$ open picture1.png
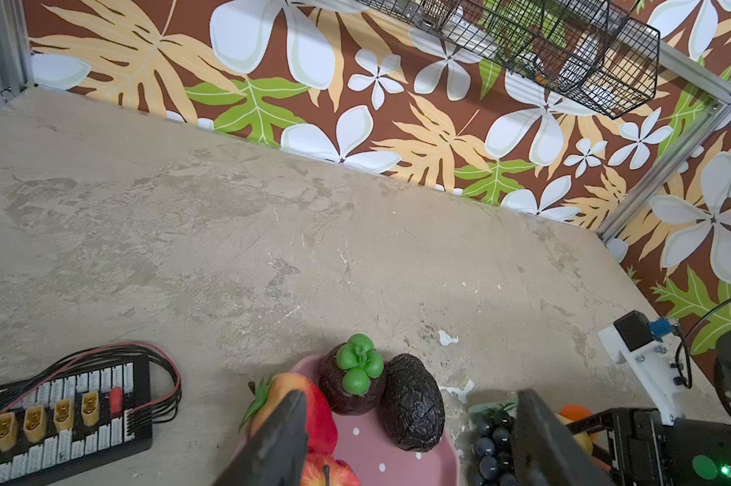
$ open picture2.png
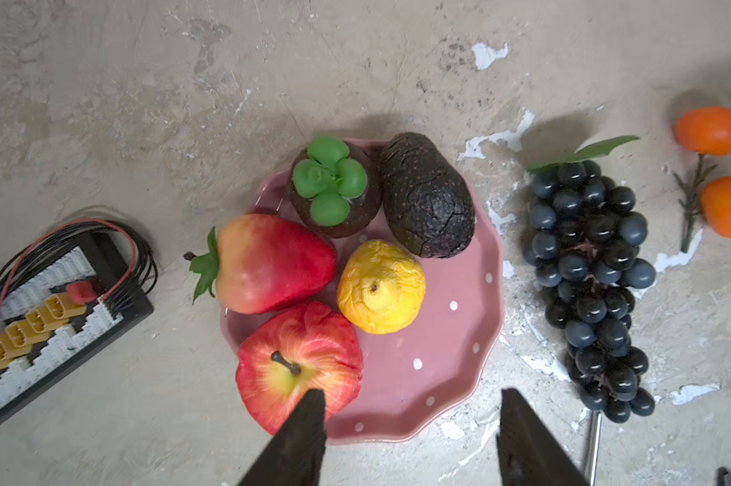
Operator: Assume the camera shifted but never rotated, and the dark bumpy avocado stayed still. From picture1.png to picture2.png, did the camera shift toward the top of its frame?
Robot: no
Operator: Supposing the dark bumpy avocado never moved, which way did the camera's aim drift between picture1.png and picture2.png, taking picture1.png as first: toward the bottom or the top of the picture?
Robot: the bottom
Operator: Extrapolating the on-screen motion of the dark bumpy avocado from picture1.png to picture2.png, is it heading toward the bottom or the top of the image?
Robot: the top
